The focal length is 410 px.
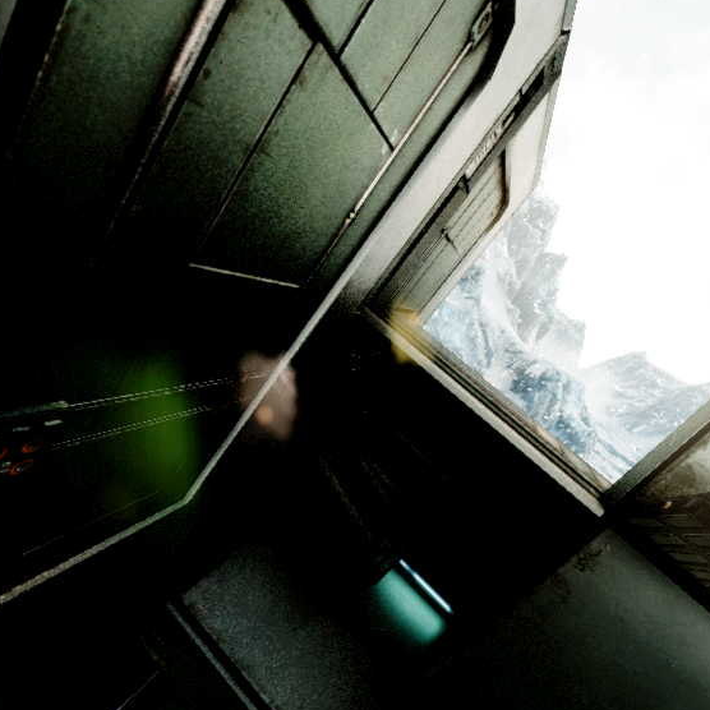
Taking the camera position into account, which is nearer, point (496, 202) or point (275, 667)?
point (275, 667)

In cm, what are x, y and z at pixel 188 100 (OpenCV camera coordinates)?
(-25, -39, 62)

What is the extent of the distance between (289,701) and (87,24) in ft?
7.11

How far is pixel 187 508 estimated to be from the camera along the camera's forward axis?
1916mm

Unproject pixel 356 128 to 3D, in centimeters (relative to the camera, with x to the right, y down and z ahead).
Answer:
(0, -55, 100)

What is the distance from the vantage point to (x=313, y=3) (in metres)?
0.68

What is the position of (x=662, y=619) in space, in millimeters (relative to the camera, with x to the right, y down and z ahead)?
(1180, 1020, 1576)

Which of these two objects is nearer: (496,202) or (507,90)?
(507,90)

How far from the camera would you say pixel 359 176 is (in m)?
1.16

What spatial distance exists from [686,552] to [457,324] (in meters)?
22.5

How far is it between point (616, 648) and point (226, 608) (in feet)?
5.35

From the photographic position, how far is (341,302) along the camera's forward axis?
64.5 inches

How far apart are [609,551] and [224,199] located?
1856mm

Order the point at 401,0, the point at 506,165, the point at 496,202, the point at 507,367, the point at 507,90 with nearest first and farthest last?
the point at 401,0
the point at 507,90
the point at 506,165
the point at 496,202
the point at 507,367

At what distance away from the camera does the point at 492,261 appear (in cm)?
3820

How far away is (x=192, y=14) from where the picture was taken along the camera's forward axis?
1.80 feet

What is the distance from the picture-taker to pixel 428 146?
1.36m

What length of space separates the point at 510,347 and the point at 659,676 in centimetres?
2935

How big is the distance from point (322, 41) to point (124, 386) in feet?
2.76

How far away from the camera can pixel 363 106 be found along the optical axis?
960mm

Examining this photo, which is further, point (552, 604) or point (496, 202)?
point (496, 202)

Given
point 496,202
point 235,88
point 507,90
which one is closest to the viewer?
point 235,88

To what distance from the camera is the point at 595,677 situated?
5.46 feet
